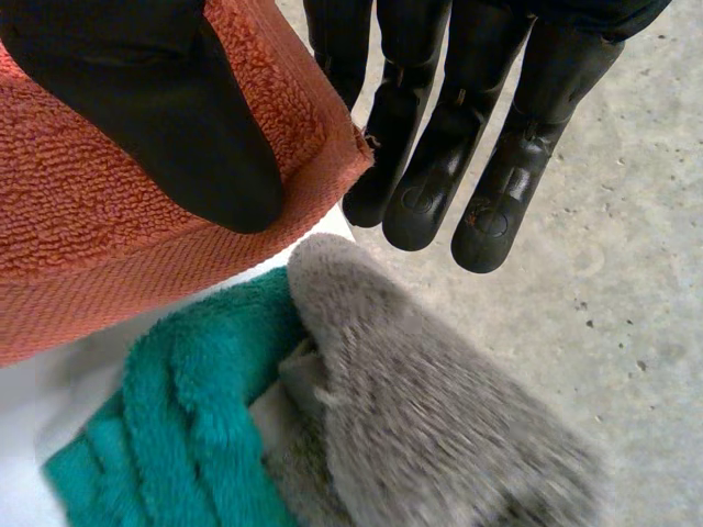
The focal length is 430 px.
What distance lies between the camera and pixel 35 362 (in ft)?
0.477

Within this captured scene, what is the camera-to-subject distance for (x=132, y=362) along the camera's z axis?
0.141 m

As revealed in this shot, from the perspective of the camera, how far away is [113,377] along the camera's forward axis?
0.550ft

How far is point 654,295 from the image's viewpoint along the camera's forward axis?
46.5 cm

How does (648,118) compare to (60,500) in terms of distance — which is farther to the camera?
(648,118)

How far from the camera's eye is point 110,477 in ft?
0.439

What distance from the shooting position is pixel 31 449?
0.440ft

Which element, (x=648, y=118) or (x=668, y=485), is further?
(x=668, y=485)

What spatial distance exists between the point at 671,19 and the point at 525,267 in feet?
0.893

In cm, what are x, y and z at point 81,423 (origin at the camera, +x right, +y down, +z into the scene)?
(-9.3, 5.7, 15.1)

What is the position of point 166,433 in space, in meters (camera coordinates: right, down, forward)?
(-0.056, 0.053, 0.132)

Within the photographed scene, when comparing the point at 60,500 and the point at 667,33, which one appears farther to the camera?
the point at 667,33

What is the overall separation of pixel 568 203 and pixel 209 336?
43.9cm

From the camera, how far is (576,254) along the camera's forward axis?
0.476 meters

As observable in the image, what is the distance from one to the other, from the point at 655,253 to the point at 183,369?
49.7 cm

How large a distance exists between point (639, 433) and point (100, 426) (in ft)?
1.893

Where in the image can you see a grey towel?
[430, 406]

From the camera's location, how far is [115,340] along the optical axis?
17.5cm
